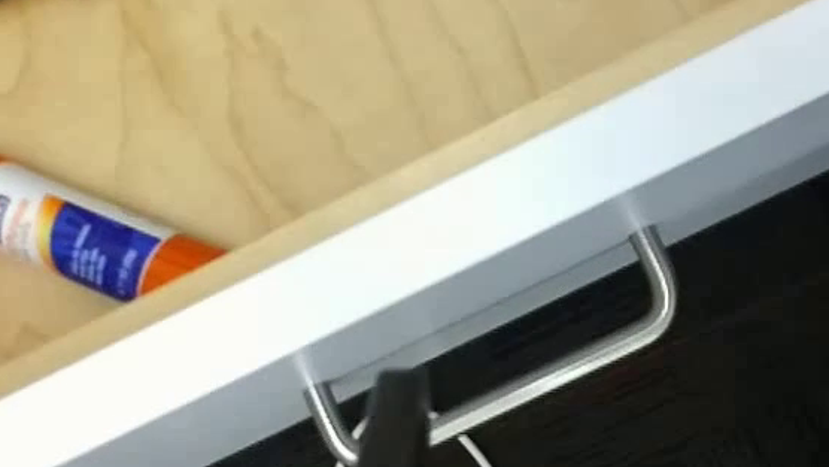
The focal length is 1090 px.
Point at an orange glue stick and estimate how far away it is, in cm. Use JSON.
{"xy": [58, 221], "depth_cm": 31.9}
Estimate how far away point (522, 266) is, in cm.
26.1
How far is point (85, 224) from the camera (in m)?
0.318
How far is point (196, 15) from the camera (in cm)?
34.3
